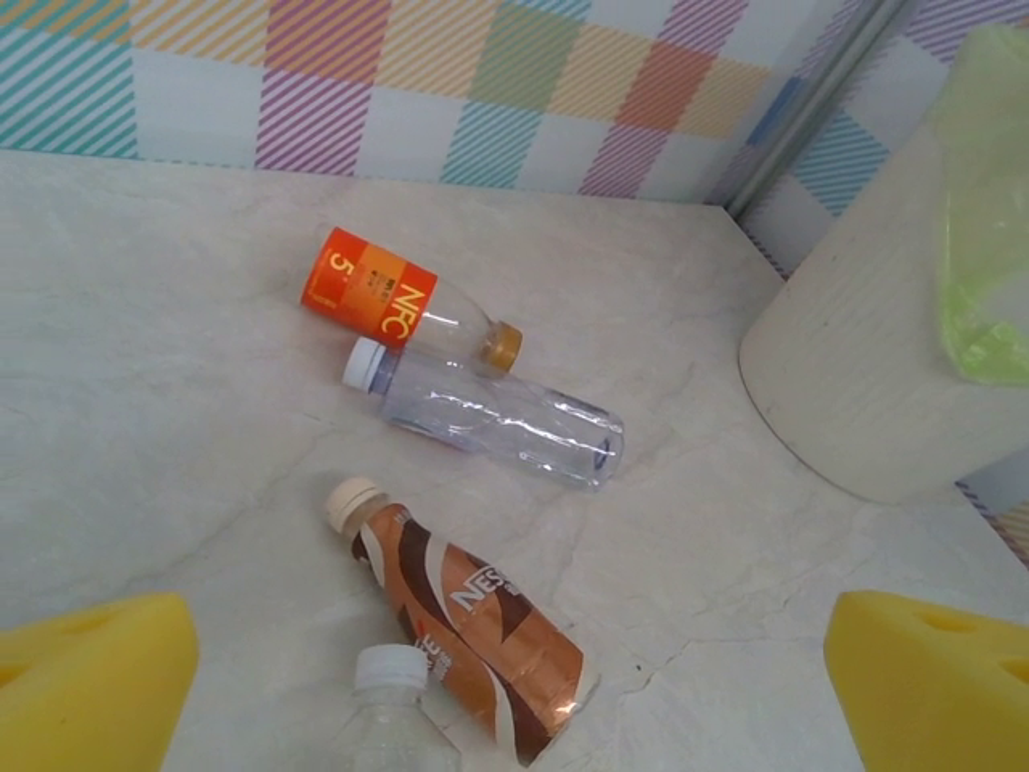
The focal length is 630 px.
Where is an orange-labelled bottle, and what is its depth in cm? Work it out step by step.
Position in the image: (362, 285)
Edges: (315, 262), (512, 361)
Size in the image = √((512 − 315)² + (361 − 262)²) = 220 px
Real size ≈ 14.3 cm
Depth = focal length × real size ÷ size in the image = 630 × 14.3 ÷ 220 = 41.0 cm
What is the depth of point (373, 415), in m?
0.409
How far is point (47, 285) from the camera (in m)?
0.380
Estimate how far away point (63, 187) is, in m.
0.432
